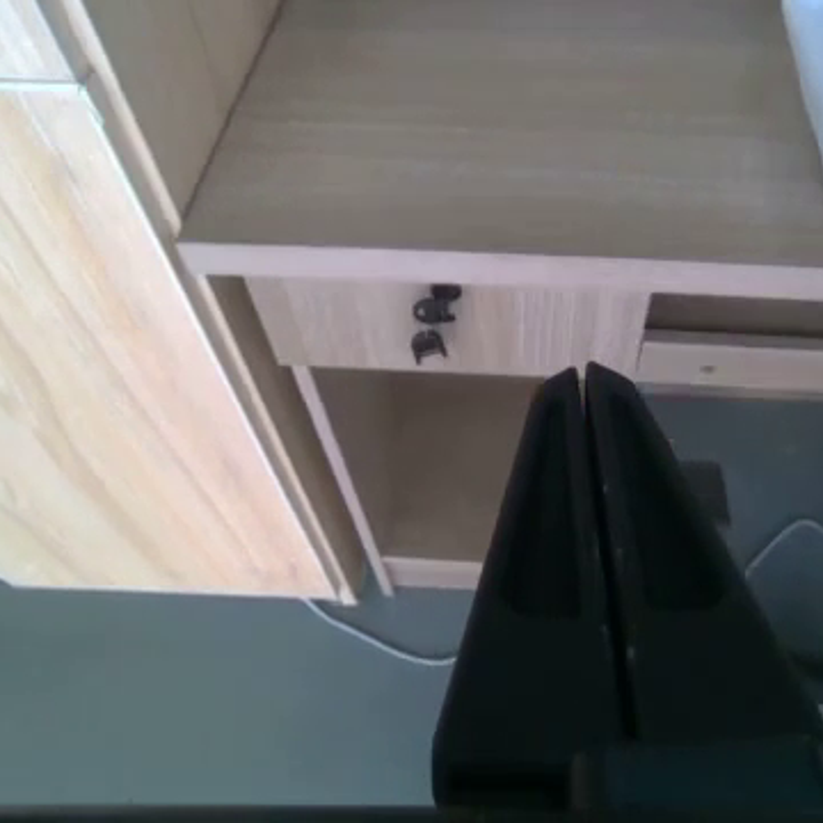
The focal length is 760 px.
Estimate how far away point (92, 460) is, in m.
0.757
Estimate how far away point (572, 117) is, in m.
0.585
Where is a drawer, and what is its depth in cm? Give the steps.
Position in the image: (341, 323)
Edges: (264, 321), (641, 335)
Size in pixels = sqrt((641 - 264)^2 + (335 - 321)^2) = 377 px
Real size: about 29.3 cm
Distance from the camera = focal length * real size / size in pixels = 760 * 29.3 / 377 = 59.1 cm
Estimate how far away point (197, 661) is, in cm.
108.9
